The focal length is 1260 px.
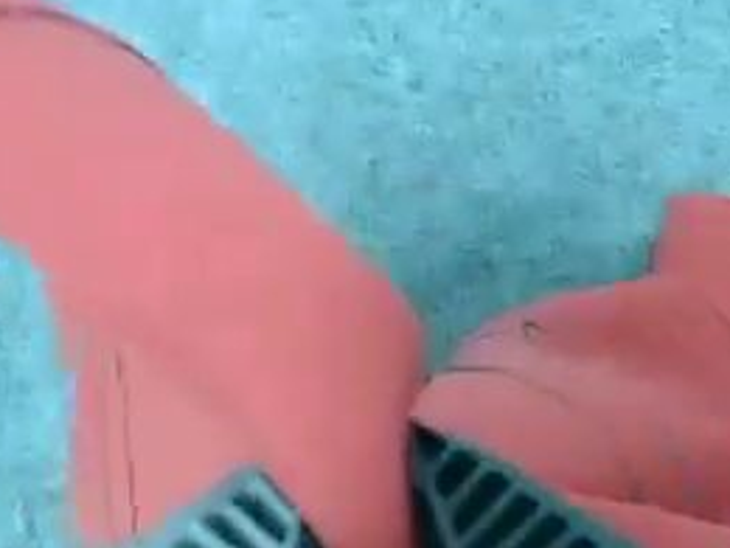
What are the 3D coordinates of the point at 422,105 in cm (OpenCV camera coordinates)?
(2.0, -5.9, 44.2)

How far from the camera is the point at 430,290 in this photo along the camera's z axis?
16.17 inches

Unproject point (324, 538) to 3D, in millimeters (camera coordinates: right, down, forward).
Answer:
(-4, 24, 117)

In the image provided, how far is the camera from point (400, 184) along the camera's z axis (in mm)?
427

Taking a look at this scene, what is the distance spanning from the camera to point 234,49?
447 mm

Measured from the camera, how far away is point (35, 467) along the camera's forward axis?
1.241 feet

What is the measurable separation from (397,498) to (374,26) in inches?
13.80

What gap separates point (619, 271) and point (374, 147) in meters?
0.093

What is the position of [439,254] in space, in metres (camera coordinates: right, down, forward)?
(0.025, -0.006, 0.417)

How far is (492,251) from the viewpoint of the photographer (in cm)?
41.8

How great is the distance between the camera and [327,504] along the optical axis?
11.8cm

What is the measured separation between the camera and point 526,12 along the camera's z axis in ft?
1.521

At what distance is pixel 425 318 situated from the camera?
406mm

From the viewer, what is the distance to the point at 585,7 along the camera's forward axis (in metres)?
0.467
